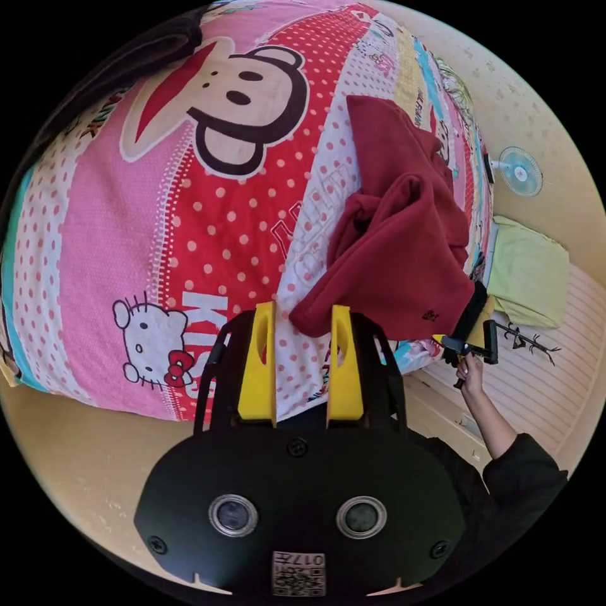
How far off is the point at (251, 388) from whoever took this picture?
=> roughly 70 mm
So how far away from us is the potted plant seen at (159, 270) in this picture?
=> No potted plant in view, so I can't say.
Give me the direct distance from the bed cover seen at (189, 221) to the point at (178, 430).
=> roughly 1069 mm
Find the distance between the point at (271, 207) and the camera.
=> roughly 131 mm
